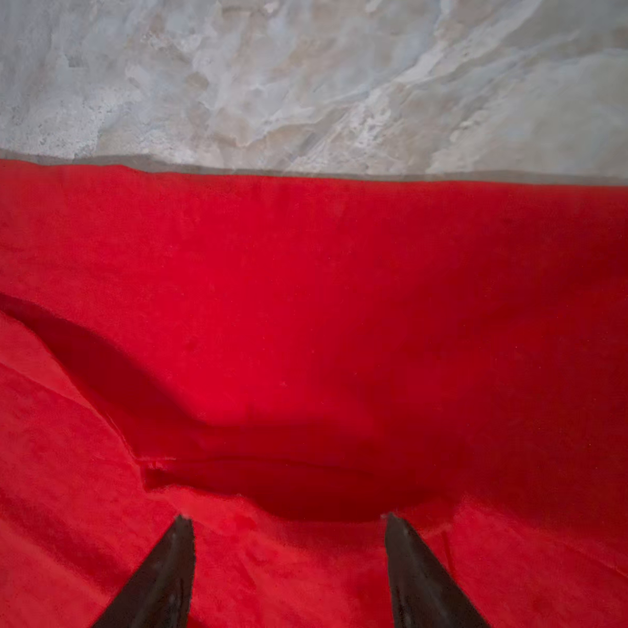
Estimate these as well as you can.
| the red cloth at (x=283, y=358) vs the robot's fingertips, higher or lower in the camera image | higher |
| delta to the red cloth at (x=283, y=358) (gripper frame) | left: 0.1 inches, up: 0.1 inches, forward: 3.3 inches |
